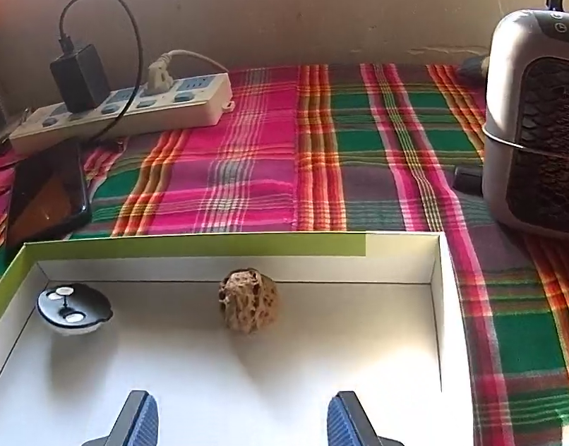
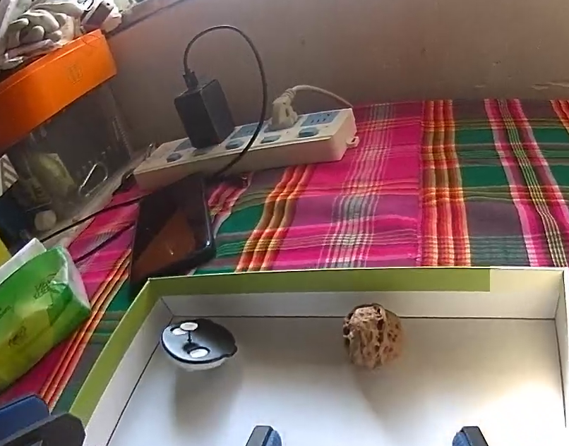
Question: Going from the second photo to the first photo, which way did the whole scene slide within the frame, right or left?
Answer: left

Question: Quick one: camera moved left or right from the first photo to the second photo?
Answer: left

